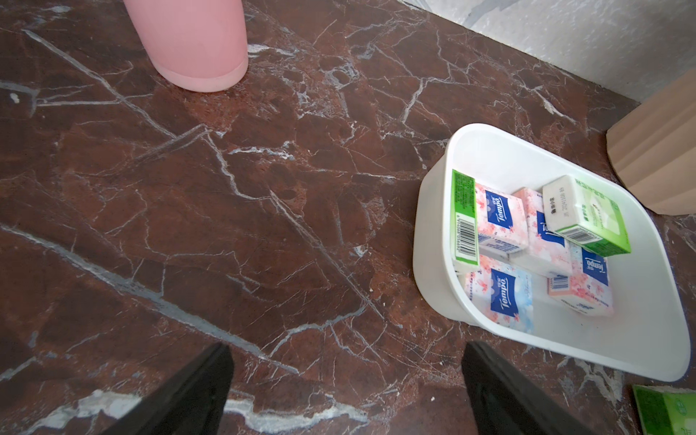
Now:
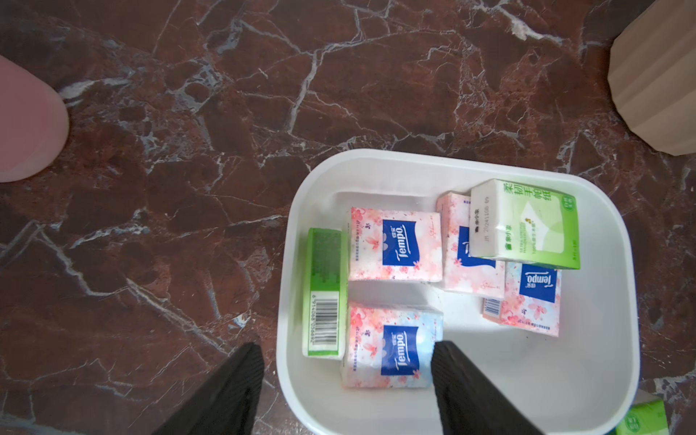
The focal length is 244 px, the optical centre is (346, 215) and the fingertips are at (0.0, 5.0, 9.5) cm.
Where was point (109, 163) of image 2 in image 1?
[271, 102]
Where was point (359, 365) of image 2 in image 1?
[474, 296]
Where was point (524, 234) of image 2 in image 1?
[594, 214]
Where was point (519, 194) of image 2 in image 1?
[585, 188]
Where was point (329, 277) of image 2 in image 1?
[467, 206]
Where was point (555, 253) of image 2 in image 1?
[615, 234]
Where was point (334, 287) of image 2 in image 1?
[470, 214]
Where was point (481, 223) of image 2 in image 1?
[558, 205]
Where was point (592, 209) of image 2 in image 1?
[632, 215]
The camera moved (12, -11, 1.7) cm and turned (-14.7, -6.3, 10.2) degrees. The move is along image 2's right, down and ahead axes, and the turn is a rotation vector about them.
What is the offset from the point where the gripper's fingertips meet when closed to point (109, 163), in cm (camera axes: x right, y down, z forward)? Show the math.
Match in image 1: (271, 102)
Lens distortion: small
Without the rotation = (271, 102) rotated by (14.7, 6.3, -10.2) degrees = (263, 36)
Disparity in x = 263 - 109 = 154 px
Pixels from centre = 263 - 346 = -83 px
Depth = (focal length * move right - pixels from centre * move ahead) / disparity = (244 * 12 - (-83) * 1.7) / 154 = (2928 - (-141.1)) / 154 = 3069.1 / 154 = 19.9 cm
Right of the camera: about -19.4 cm
Down from the camera: about -4.0 cm
From the fingertips = (right, down, depth) - fingertips = (-19.4, -4.0, 19.9) - (0.0, 5.0, 9.5) = (-19.4, -9.0, 10.4) cm
Between the fingers? no
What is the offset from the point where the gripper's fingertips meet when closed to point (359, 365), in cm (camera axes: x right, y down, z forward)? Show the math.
Match in image 1: (474, 296)
Lens distortion: small
Without the rotation = (474, 296) rotated by (14.7, 6.3, -10.2) degrees = (512, 207)
Disparity in y = 207 - 365 = -158 px
Pixels from centre = 207 - 215 = -8 px
Depth = (focal length * move down - pixels from centre * move ahead) / disparity = (244 * (-11) - (-8) * 1.7) / (-158) = (-2684 - (-13.6)) / (-158) = -2670.4 / (-158) = 16.9 cm
Right of the camera: about 0.9 cm
Down from the camera: about 9.7 cm
From the fingertips = (right, down, depth) - fingertips = (0.9, 9.7, 16.9) - (0.0, 5.0, 9.5) = (0.9, 4.7, 7.4) cm
Between the fingers? no
